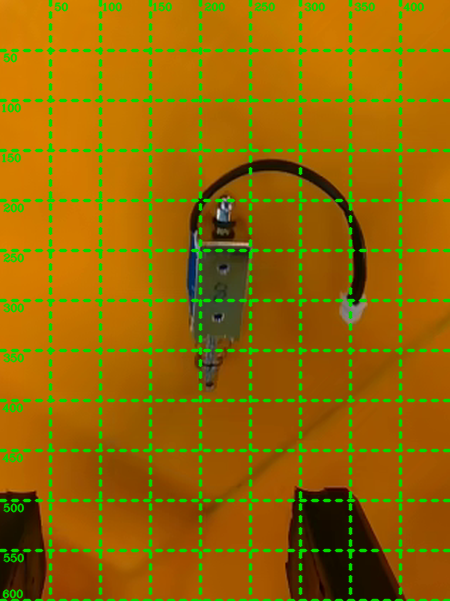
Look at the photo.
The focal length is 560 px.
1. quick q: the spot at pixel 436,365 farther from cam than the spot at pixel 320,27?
yes
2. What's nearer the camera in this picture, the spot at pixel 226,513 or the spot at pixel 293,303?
the spot at pixel 293,303
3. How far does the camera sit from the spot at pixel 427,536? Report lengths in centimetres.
15.2 cm
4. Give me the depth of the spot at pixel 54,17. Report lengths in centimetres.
11.8 cm
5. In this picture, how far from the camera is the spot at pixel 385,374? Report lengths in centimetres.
18.4 cm
